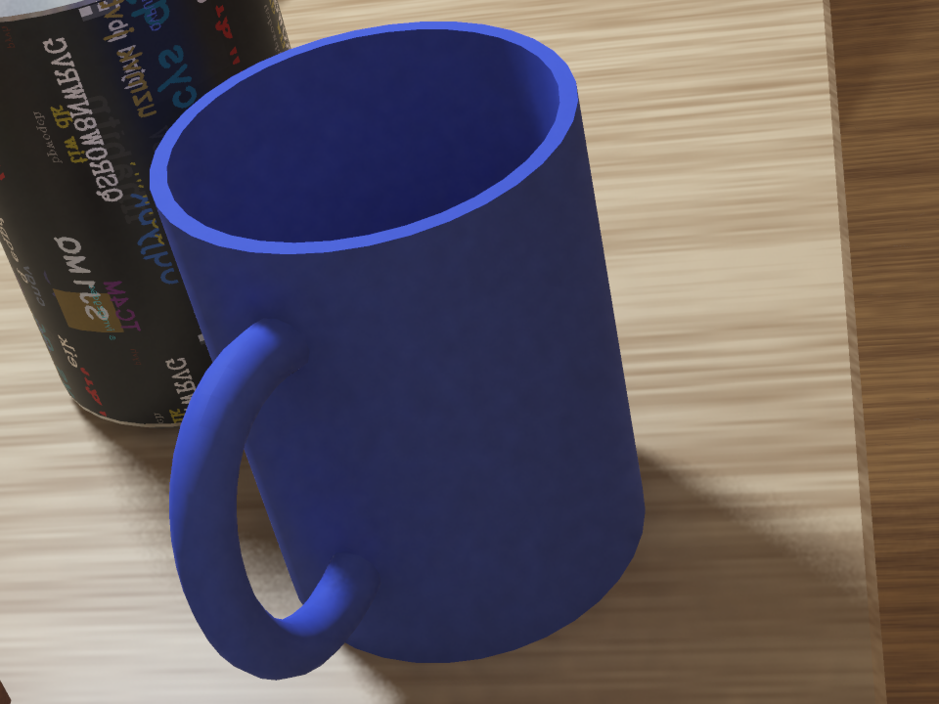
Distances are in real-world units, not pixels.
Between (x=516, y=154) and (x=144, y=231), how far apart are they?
8.1 cm

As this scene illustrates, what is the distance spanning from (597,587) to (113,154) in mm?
126

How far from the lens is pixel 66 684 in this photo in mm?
310

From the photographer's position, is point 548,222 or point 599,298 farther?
point 599,298

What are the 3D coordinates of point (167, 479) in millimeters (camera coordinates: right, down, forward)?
(-66, 28, 353)

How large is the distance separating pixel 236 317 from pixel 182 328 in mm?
90

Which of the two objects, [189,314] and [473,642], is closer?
[473,642]

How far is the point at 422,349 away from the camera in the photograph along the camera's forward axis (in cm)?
25.2

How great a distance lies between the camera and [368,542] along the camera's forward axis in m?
0.28

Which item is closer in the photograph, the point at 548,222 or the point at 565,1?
the point at 548,222

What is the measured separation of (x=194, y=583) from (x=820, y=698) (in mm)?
109

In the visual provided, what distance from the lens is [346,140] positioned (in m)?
0.31

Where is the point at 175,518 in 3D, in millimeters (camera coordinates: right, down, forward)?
(-44, 25, 239)

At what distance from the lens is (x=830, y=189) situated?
0.39 meters

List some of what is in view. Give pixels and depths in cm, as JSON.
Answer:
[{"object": "mug", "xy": [398, 349], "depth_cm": 25.2}]

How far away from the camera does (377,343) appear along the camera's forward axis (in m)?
0.25

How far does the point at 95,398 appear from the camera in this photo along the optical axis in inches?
14.32

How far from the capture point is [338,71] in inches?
11.75
